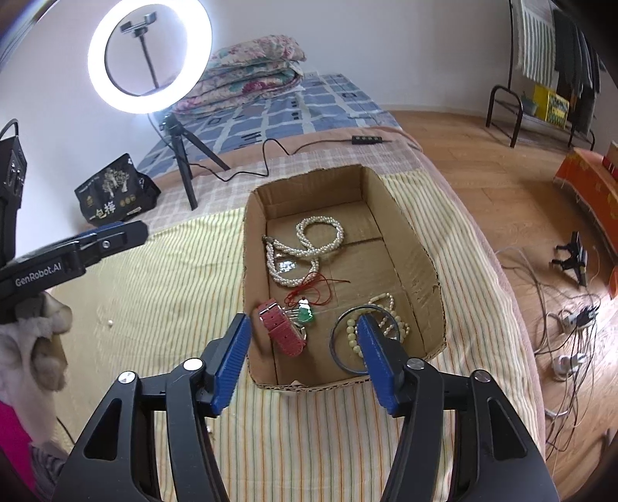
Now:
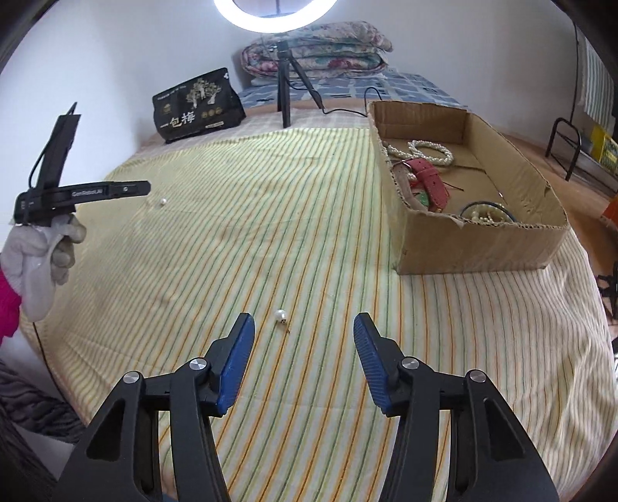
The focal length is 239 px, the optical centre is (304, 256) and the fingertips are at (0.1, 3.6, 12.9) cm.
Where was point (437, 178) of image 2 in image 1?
[289, 332]
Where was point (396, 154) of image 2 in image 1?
[282, 250]
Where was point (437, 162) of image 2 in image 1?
[325, 251]
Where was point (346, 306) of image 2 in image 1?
[243, 423]
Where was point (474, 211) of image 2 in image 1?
[350, 319]
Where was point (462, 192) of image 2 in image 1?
[348, 284]
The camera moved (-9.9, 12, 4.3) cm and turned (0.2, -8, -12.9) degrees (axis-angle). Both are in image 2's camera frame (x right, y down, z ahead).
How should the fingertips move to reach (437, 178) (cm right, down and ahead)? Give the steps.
In image 1: (289, 332)
Lens distortion: too large to triangulate
Depth by eye ≈ 15.0 cm
Right of the camera ≈ 9.9 cm
Down from the camera ≈ -5.8 cm
From the fingertips = (right, down, depth) - fingertips = (9.9, -5.8, 15.0) - (0.1, 3.6, 12.9) = (9.8, -9.4, 2.1) cm
Between the fingers? no
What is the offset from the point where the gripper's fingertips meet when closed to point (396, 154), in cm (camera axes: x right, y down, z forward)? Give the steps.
In image 1: (282, 250)
Lens distortion: too large to triangulate
Depth by eye ≈ 26.4 cm
Right of the camera ≈ 11.6 cm
Down from the camera ≈ -12.9 cm
From the fingertips = (right, down, depth) - fingertips = (11.6, -12.9, 26.4) - (0.1, 3.6, 12.9) = (11.5, -16.5, 13.5) cm
Between the fingers? no
